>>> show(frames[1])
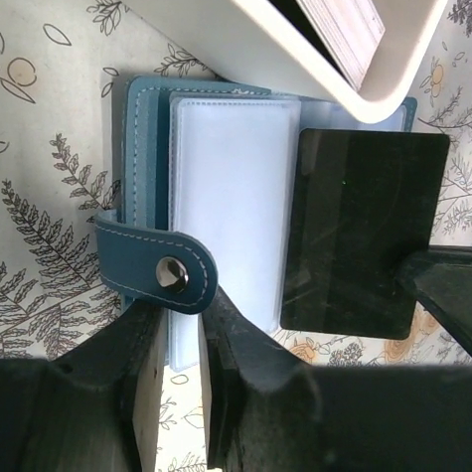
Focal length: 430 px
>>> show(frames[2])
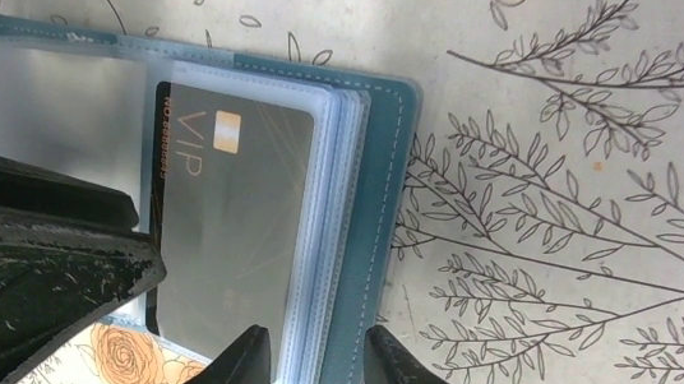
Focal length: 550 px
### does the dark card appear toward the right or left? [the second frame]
Left.

